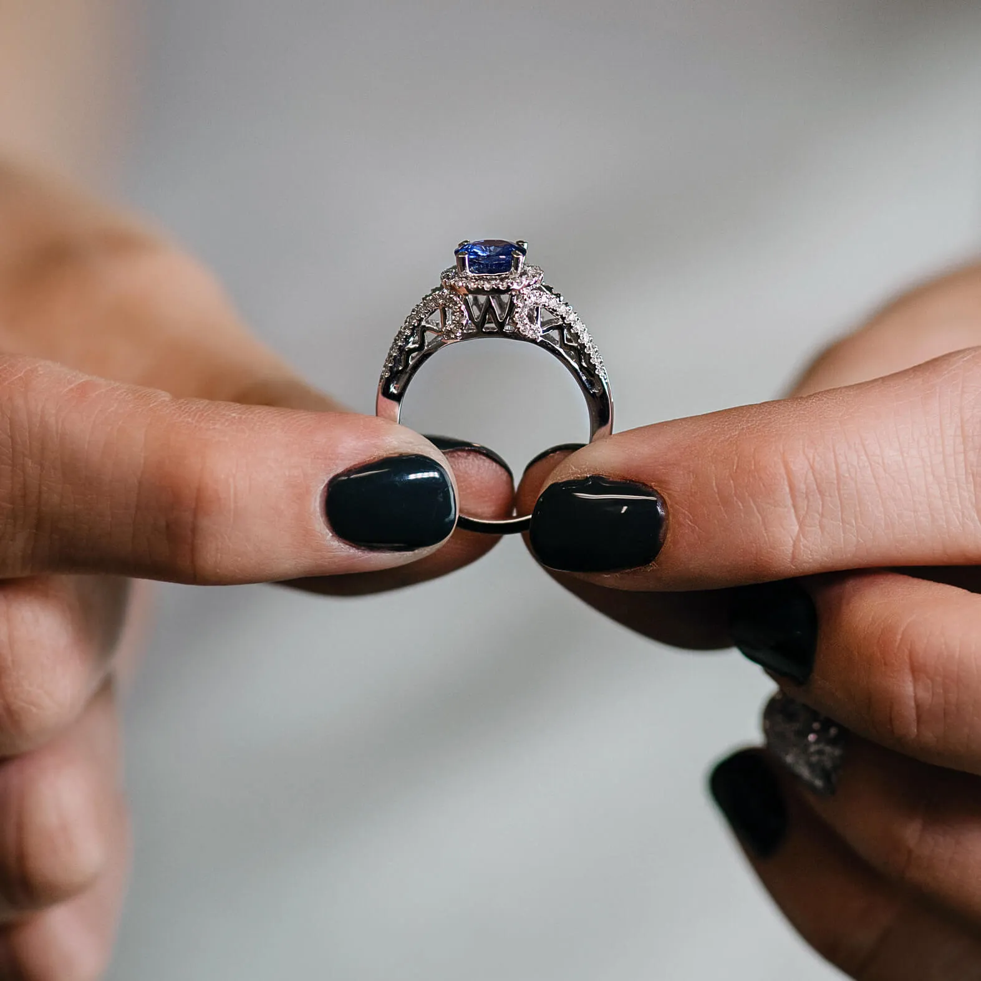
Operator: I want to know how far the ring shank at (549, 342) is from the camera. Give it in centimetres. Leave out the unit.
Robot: 12.5
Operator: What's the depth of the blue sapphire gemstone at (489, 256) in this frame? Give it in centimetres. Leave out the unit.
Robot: 12.1
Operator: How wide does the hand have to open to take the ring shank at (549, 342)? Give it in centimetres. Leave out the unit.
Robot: 2.1
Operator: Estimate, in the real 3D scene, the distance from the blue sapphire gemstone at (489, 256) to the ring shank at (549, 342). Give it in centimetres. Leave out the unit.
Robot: 1.0
